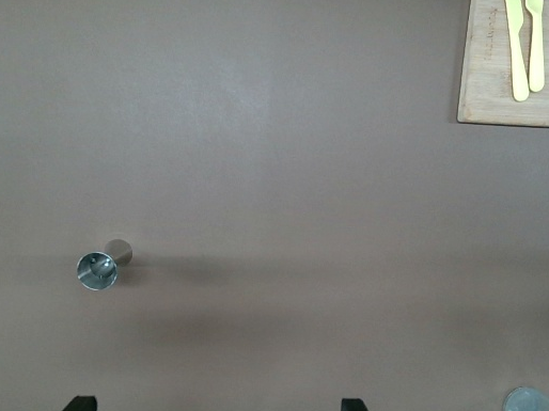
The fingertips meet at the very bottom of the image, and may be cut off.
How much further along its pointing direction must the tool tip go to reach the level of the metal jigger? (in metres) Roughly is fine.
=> 0.35 m
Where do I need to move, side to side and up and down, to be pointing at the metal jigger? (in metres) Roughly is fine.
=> 0.18 m to the left, 0.01 m up
